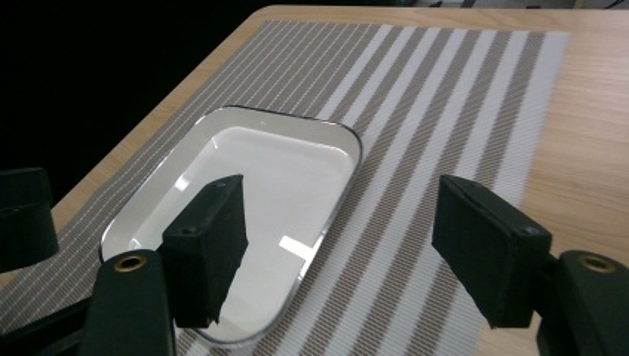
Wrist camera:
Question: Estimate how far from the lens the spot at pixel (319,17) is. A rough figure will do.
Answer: 35 centimeters.

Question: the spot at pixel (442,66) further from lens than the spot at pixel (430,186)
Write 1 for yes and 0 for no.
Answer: 1

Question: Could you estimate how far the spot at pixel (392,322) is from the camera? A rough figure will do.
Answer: 16 centimeters.

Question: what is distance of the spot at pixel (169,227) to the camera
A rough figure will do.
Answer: 7 centimeters.

